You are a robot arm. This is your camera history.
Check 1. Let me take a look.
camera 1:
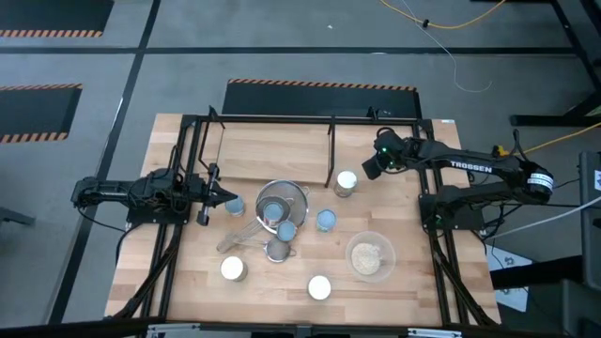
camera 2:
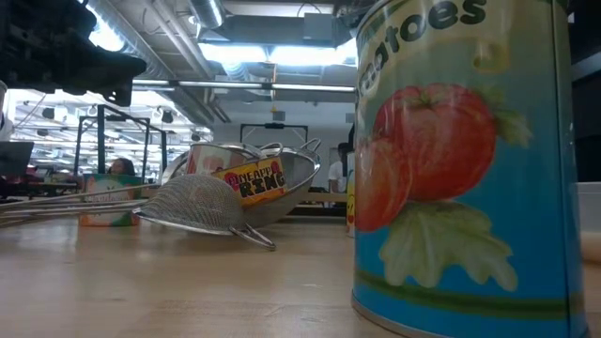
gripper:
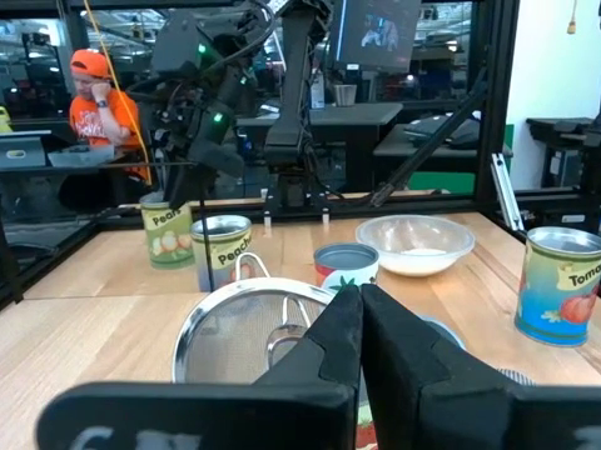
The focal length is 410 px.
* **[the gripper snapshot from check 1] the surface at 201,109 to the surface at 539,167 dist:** 149 in
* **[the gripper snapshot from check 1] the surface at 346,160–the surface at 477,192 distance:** 18 in
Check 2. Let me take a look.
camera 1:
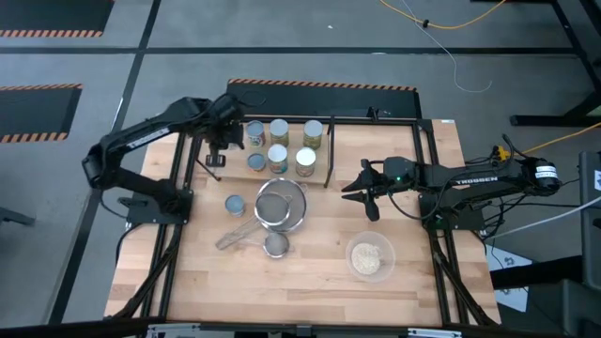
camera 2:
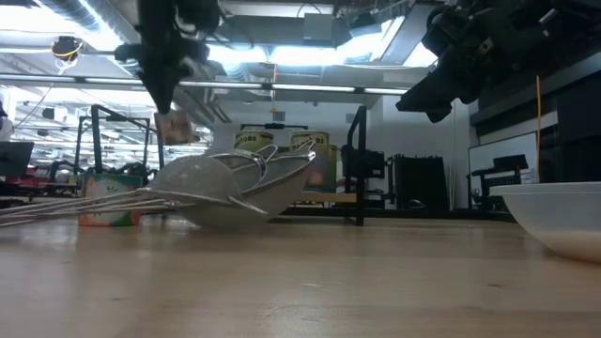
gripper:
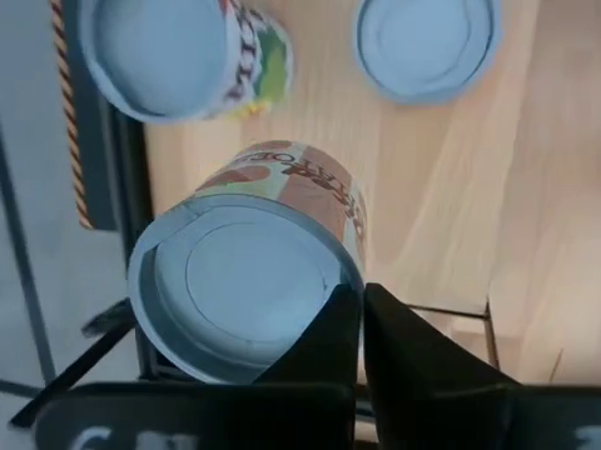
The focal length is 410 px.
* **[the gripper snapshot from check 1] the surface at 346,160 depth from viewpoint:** 46 in
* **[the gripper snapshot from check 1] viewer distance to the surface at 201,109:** 20 in
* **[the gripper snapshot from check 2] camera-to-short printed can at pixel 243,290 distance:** 5 in
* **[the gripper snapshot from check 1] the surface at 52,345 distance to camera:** 17 in
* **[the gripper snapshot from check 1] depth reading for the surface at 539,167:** 139 in
